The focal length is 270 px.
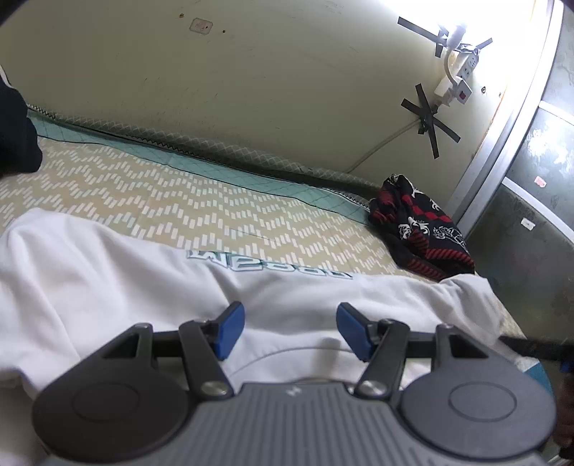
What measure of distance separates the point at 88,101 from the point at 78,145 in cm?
15.2

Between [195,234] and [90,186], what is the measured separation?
13.8 centimetres

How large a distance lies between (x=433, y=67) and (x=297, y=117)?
364mm

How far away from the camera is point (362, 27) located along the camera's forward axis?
374 mm

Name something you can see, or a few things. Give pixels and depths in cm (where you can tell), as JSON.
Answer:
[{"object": "folded red-and-black patterned knit", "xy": [420, 229], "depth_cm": 41.3}, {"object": "dark navy garment", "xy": [16, 136]}, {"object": "power strip", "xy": [456, 86], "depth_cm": 43.4}, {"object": "white sweatshirt", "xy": [108, 287], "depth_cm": 13.1}, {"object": "bedcover", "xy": [179, 208], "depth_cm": 27.0}, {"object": "dark bar", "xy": [531, 350]}]

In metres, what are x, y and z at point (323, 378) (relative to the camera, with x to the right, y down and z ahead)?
(0.020, 0.072, 0.143)

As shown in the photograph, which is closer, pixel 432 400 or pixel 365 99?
pixel 432 400

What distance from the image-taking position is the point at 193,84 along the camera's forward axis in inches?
15.34

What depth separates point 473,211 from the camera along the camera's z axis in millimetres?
754

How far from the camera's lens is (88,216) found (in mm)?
193

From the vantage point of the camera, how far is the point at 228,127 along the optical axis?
1.512 ft

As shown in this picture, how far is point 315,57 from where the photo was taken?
40.8cm

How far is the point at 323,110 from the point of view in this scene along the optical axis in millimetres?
486

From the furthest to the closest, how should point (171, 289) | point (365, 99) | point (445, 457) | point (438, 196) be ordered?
point (438, 196) > point (365, 99) > point (171, 289) > point (445, 457)

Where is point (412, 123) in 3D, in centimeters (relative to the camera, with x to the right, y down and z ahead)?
(30.1, -31.4, 55.3)

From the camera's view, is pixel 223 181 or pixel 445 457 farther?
pixel 223 181

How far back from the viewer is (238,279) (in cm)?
17.8
